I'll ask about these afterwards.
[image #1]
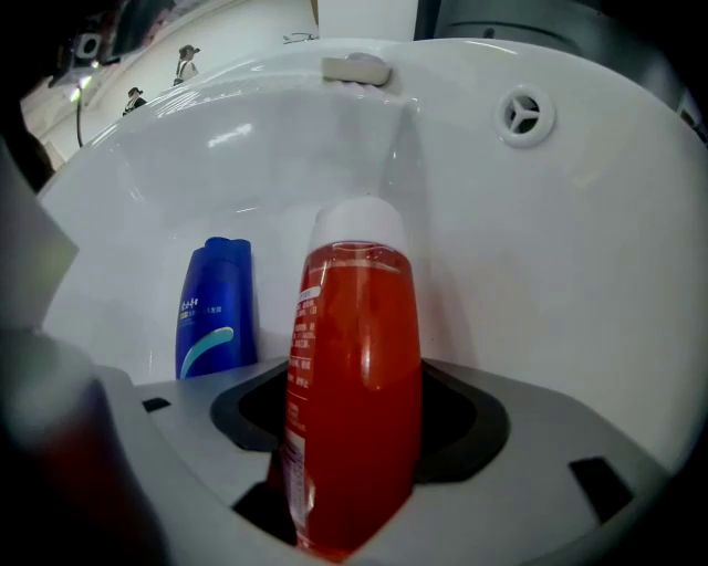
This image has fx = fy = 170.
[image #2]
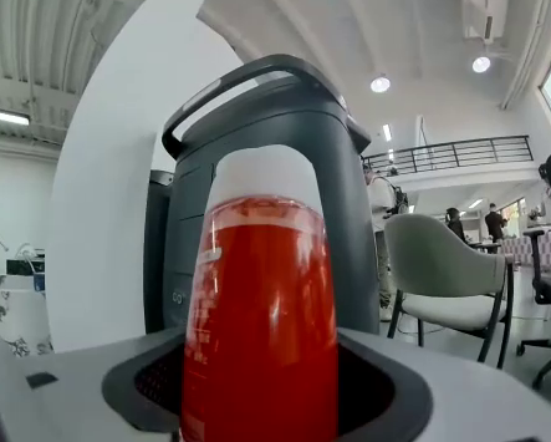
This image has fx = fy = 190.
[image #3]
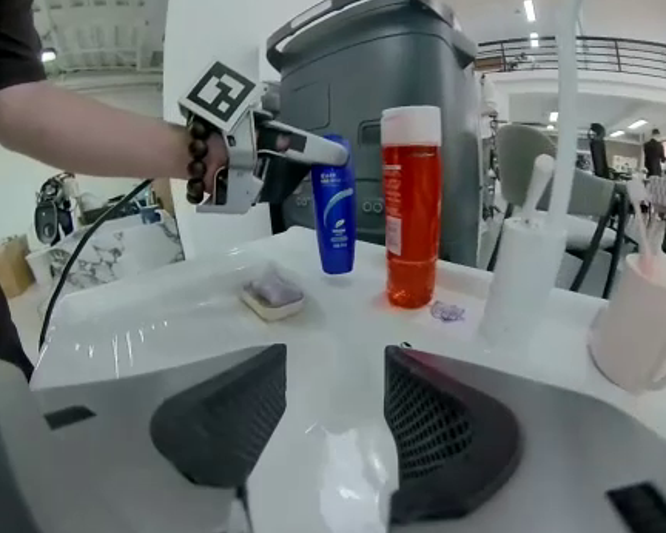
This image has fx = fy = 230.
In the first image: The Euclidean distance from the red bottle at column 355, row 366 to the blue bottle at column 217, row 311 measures nine centimetres.
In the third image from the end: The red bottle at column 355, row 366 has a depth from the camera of five centimetres.
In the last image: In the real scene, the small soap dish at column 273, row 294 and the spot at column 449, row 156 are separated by forty-two centimetres, point to point.
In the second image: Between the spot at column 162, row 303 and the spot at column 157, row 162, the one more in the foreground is the spot at column 162, row 303.
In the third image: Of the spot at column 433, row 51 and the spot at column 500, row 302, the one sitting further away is the spot at column 433, row 51.
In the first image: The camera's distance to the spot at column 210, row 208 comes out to thirteen centimetres.
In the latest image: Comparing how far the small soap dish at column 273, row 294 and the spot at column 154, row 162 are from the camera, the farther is the small soap dish at column 273, row 294.
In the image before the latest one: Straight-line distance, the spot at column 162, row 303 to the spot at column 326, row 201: fifty-three centimetres.
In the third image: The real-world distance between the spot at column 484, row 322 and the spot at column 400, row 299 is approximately nine centimetres.
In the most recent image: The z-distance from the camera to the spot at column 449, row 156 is forty-one centimetres.
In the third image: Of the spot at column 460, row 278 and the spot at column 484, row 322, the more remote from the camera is the spot at column 460, row 278.
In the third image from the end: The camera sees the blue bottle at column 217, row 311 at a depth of eight centimetres.
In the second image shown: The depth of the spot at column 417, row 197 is four hundred forty centimetres.
